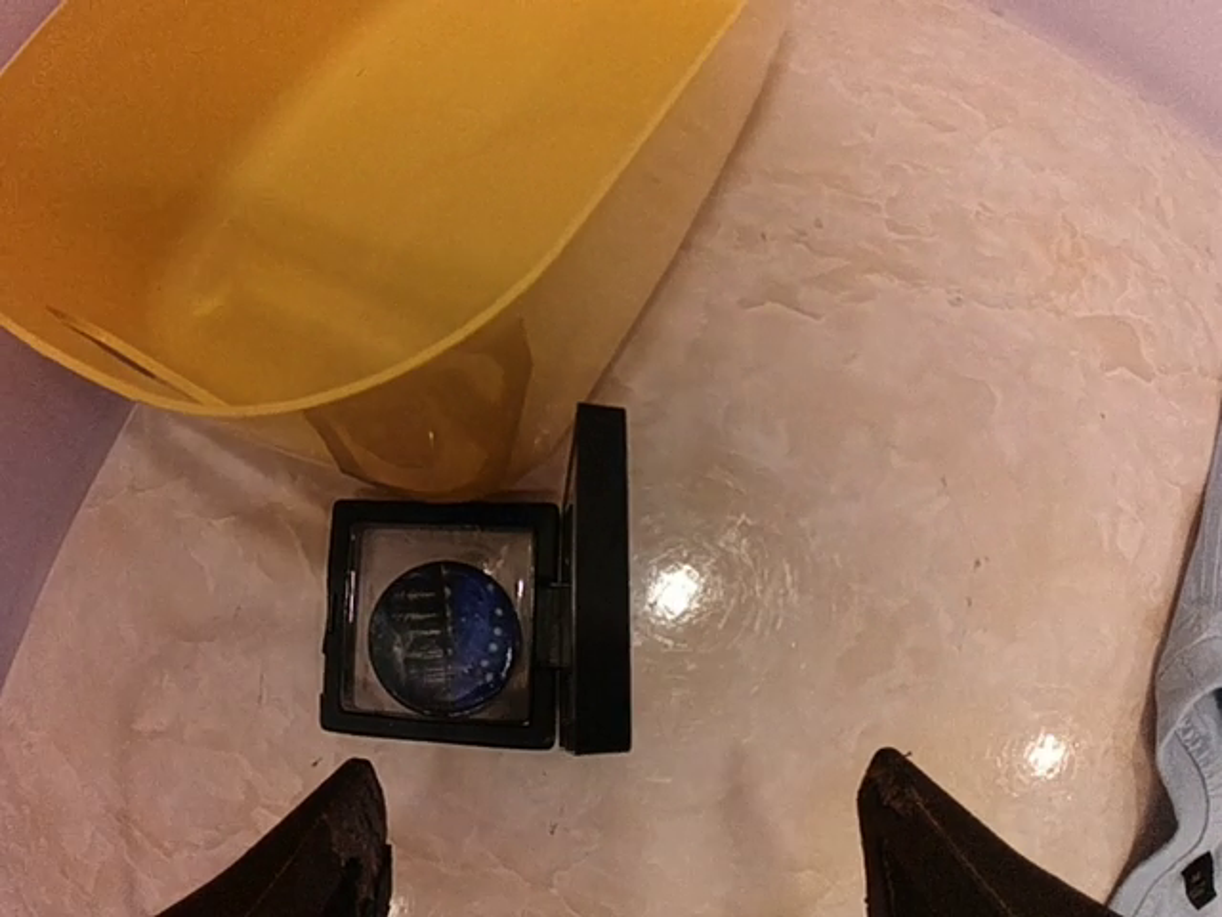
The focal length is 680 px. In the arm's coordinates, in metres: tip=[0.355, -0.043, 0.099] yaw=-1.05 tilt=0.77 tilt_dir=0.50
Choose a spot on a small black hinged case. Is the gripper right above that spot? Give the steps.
Small black hinged case: pixel (482, 629)
Going straight down, the gripper lands at: (615, 737)
Gap right in the picture ≈ -0.036 m
Gap up in the picture ≈ 0.031 m
Picture right, in the arm's axes = (cos(yaw), sin(yaw)) = (cos(-1.05), sin(-1.05)) = (0.498, -0.867)
Picture up, in the arm's axes = (-sin(yaw), cos(yaw)) = (0.867, 0.498)
Move = gap right * picture right + gap up * picture up = -0.036 * (0.498, -0.867) + 0.031 * (0.867, 0.498) = (0.009, 0.047) m
Target = tip + move = (0.355, -0.043) + (0.009, 0.047) = (0.364, 0.004) m
Length of the move = sqrt(0.009^2 + 0.047^2) = 0.048 m
Lined up (within 0.02 m)? 0.048 >= 0.02, so no
